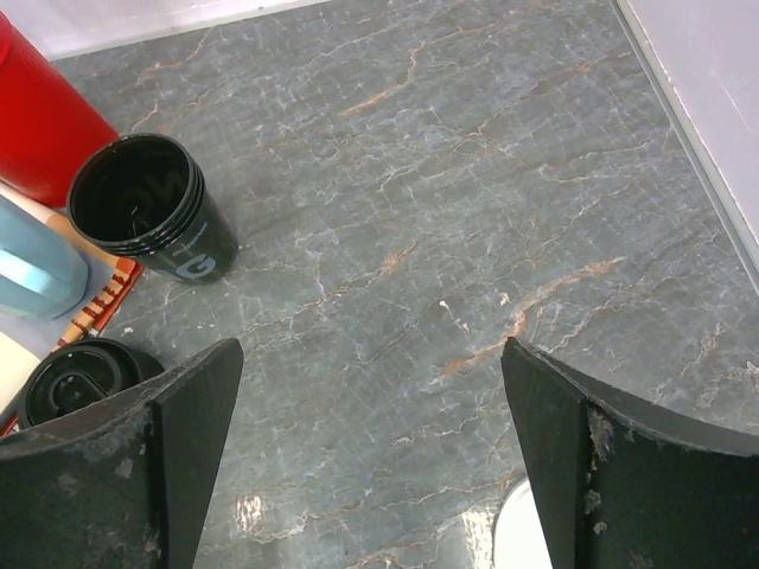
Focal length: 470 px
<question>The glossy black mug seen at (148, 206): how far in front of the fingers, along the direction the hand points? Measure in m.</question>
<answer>roughly 0.206 m</answer>
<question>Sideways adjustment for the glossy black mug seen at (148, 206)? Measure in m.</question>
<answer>left by 0.178 m</answer>
